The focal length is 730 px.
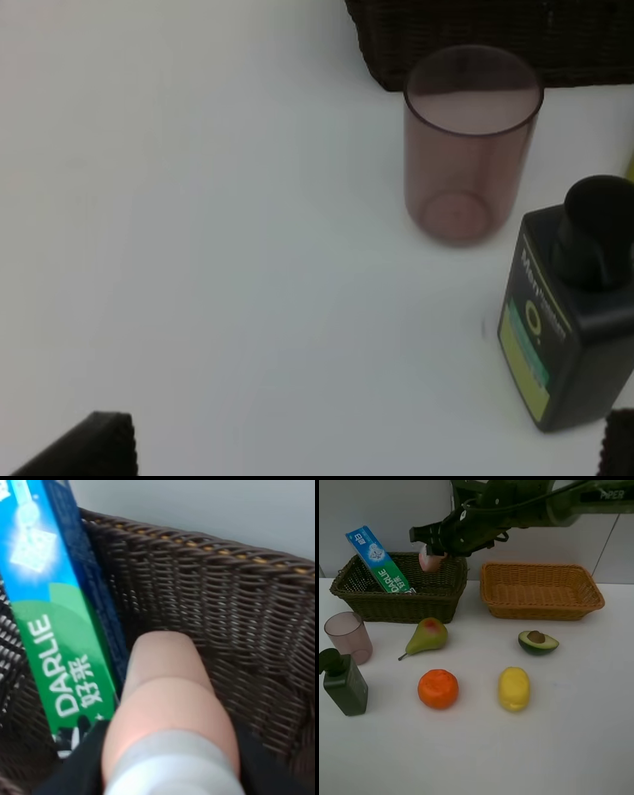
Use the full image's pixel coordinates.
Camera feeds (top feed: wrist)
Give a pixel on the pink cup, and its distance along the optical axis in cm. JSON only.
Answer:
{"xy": [469, 144], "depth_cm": 33.5}

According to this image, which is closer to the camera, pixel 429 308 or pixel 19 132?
pixel 429 308

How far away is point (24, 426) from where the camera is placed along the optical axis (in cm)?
35.4

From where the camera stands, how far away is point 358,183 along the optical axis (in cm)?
44.3

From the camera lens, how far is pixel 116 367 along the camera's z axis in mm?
373

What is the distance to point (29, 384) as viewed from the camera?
36.8 cm

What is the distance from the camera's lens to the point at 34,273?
40.7cm

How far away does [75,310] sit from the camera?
1.289 feet

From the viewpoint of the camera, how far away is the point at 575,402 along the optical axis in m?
0.31

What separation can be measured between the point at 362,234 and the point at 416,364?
0.289 feet

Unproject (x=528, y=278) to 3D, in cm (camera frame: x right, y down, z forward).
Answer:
(8.7, 1.6, 29.5)

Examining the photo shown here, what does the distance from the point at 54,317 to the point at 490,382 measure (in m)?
0.23

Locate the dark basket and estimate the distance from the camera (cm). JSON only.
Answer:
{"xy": [536, 25], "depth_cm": 42.5}

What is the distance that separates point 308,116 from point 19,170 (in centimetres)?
17.8

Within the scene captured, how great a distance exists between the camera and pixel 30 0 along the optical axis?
548 mm

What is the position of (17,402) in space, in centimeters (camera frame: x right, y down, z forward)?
(-14.5, 8.0, 36.3)

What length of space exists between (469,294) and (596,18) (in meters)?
0.18

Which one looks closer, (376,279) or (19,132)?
(376,279)

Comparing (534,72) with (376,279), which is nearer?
(534,72)
